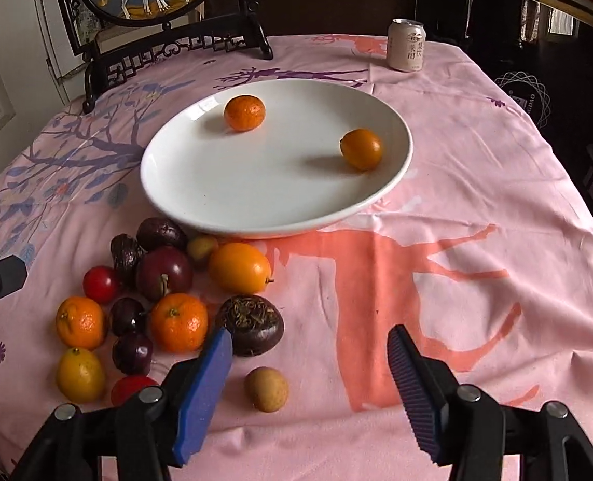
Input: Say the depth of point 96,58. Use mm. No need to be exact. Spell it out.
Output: Four hundred seventy-four millimetres
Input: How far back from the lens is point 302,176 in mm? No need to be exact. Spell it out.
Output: Two hundred eighty millimetres
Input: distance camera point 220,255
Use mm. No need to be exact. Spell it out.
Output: Two hundred millimetres
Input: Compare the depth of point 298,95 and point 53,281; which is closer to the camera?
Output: Point 53,281
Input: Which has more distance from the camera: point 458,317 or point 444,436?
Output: Point 458,317
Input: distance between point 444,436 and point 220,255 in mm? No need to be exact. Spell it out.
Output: One hundred sixty-eight millimetres
